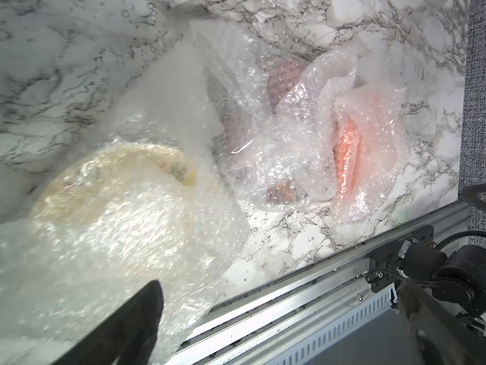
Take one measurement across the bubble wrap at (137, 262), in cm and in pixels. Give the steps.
Physical span ≈ 15.3 cm
Edge pixels: (55, 177), (195, 323)
Apparent span = √((195 − 55)² + (323 − 177)²) = 202 px
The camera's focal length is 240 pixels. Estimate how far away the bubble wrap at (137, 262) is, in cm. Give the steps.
Distance = focal length × physical span ÷ apparent span = 240 × 15.3 ÷ 202 = 18.2 cm
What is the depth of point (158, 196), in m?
0.179
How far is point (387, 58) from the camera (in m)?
0.383
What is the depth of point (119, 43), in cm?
20.0
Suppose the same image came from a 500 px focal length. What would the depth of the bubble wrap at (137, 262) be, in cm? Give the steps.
Distance = focal length × physical span ÷ apparent span = 500 × 15.3 ÷ 202 = 37.9 cm
